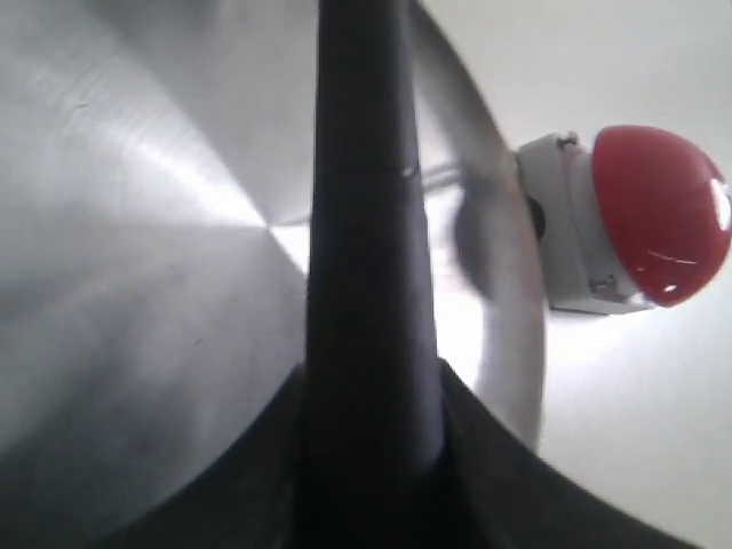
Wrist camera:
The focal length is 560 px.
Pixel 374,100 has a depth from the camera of 9.5cm.
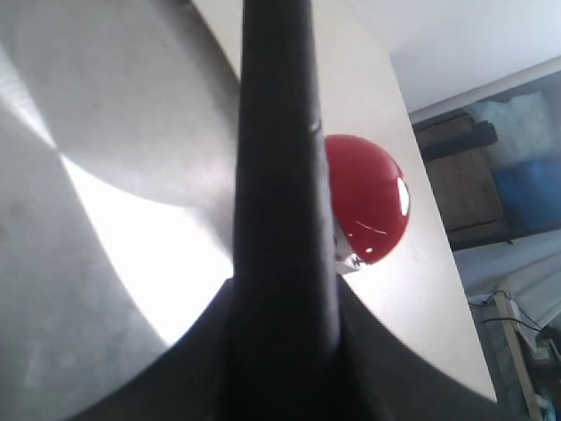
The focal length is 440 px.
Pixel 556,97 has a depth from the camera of 178.7cm.
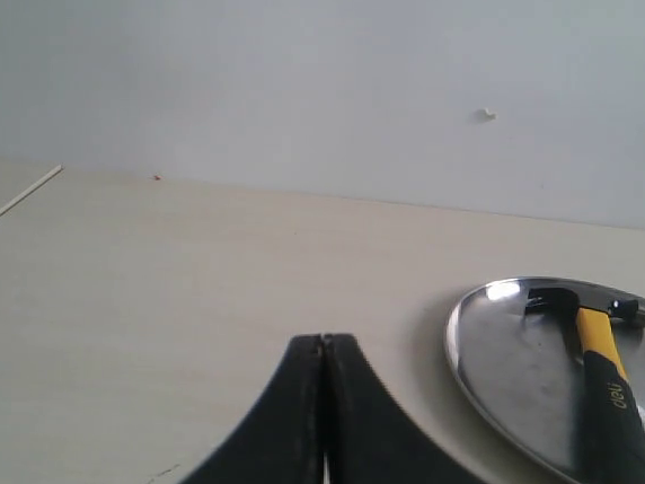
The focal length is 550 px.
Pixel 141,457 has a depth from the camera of 34.0cm.
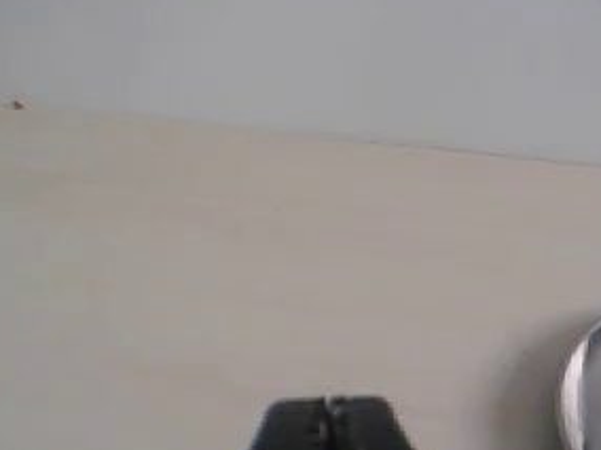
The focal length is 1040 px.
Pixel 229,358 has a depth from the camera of 47.8cm.
